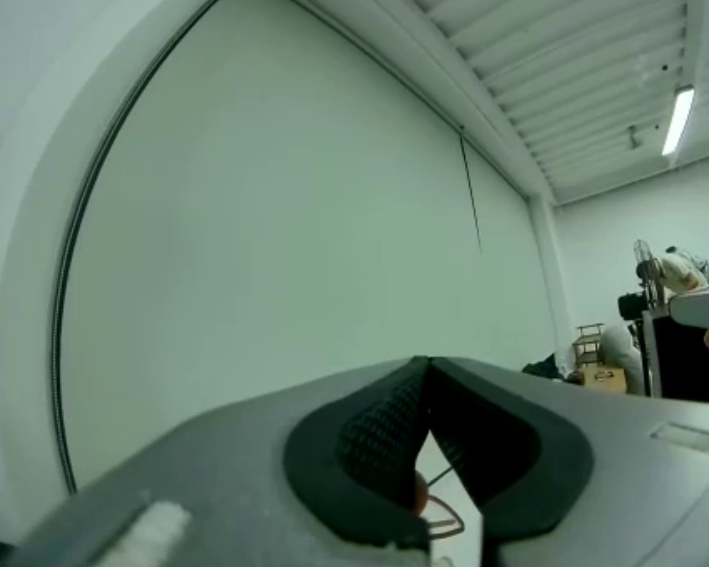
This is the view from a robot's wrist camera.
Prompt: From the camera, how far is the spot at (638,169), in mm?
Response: Its depth is about 1814 mm.

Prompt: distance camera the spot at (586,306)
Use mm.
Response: I'd estimate 2520 mm.

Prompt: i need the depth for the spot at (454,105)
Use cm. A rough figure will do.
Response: Roughly 141 cm from the viewpoint.

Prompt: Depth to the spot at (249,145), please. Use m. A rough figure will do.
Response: It's roughly 0.68 m from the lens.

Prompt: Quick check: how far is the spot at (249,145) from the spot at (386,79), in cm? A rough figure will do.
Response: Best guess: 98 cm.

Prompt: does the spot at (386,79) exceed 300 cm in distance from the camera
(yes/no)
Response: no

